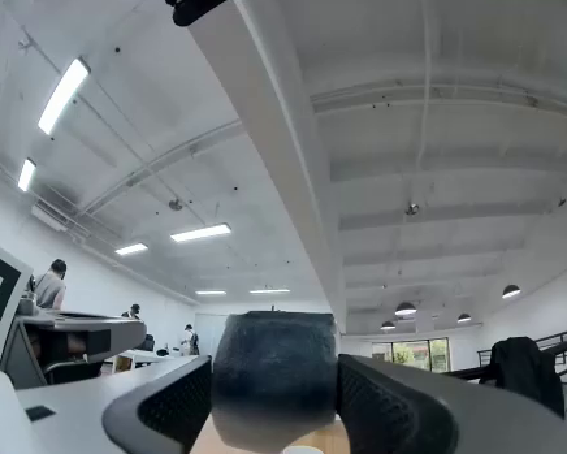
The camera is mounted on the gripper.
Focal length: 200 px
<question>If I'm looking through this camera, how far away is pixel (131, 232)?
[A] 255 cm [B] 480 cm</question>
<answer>[B]</answer>
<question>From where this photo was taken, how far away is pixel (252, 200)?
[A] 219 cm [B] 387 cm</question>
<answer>[B]</answer>
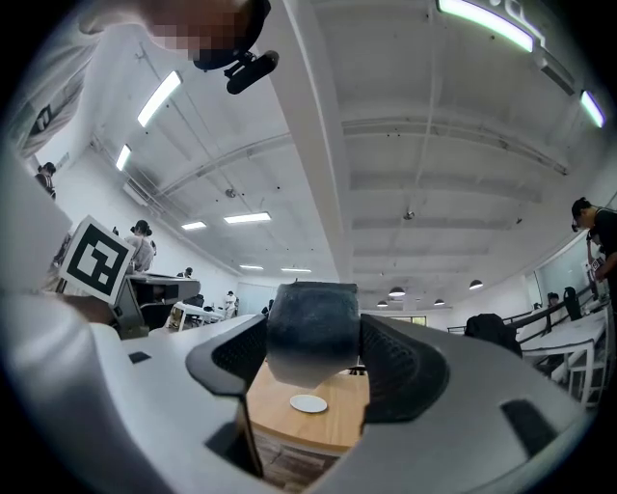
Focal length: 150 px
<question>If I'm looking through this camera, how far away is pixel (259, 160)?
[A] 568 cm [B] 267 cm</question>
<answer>[B]</answer>
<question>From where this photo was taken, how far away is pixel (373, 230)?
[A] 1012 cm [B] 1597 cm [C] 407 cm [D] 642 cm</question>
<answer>[C]</answer>
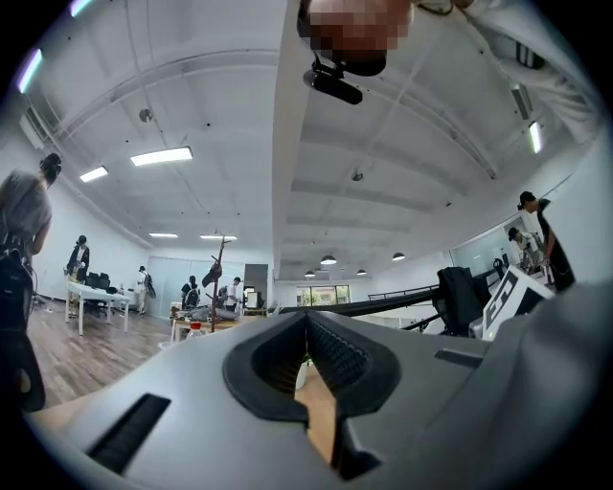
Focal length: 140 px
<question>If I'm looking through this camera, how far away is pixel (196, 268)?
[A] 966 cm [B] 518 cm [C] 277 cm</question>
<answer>[B]</answer>
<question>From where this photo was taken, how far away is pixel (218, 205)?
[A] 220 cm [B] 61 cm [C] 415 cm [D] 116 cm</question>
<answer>[C]</answer>
